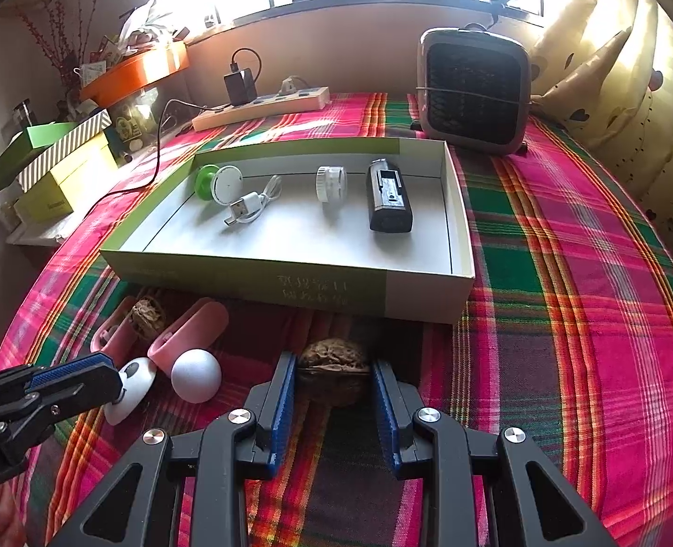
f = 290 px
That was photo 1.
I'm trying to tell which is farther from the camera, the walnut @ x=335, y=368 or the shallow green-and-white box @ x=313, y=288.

The shallow green-and-white box

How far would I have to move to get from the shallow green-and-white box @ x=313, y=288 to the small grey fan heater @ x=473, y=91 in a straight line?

About 0.246m

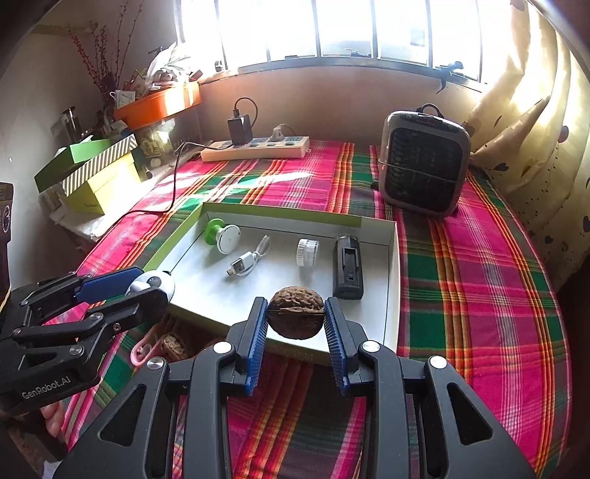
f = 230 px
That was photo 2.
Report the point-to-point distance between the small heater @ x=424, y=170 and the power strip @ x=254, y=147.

About 0.347m

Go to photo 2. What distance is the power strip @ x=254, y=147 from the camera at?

About 0.449m

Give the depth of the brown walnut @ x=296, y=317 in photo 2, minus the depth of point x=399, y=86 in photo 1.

-0.376m

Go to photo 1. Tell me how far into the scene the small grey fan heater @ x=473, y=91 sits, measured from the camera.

About 0.215m

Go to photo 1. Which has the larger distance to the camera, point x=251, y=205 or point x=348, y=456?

Point x=251, y=205

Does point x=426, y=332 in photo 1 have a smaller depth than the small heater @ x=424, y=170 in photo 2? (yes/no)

Yes

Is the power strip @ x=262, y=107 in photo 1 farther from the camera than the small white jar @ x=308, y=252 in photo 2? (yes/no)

Yes

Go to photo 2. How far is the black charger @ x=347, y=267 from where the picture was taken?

About 0.200m

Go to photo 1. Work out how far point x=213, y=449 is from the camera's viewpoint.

About 0.060m

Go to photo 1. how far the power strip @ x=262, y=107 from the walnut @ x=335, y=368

About 0.461m

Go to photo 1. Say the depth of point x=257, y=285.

About 0.143m

